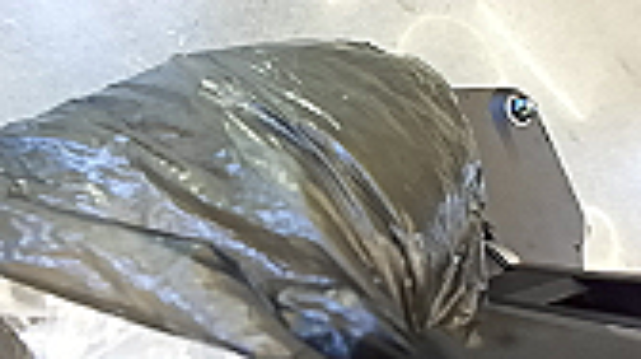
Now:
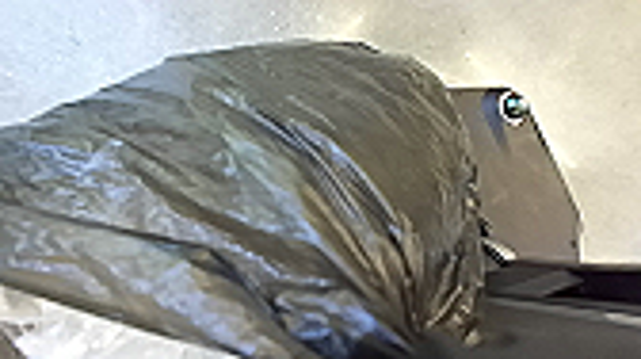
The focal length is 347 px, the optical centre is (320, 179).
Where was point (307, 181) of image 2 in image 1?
[310, 180]
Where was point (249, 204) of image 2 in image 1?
[252, 201]
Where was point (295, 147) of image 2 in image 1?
[300, 146]
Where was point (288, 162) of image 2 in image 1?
[292, 160]
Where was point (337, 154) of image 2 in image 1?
[341, 154]
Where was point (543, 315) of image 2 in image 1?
[546, 320]
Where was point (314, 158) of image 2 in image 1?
[319, 157]
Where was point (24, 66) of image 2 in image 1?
[31, 57]
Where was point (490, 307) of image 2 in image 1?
[492, 314]
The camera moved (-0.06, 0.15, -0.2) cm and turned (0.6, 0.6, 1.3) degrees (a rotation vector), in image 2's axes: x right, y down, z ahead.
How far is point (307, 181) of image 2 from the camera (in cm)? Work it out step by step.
Same point in image 1: (310, 180)
Lens distortion: small
Corrected for the turn = (310, 180) rotated by (-0.6, -0.6, -1.3) degrees = (306, 184)
Parallax in y = 184 - 181 = 3 px, too small to triangulate
Estimated depth ≈ 13.4 cm
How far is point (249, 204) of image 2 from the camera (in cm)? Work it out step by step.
Same point in image 1: (252, 201)
Lens distortion: small
Corrected for the turn = (252, 201) rotated by (-0.6, -0.6, -1.3) degrees = (249, 206)
Parallax in y = 206 - 204 = 2 px, too small to triangulate
Estimated depth ≈ 13.3 cm
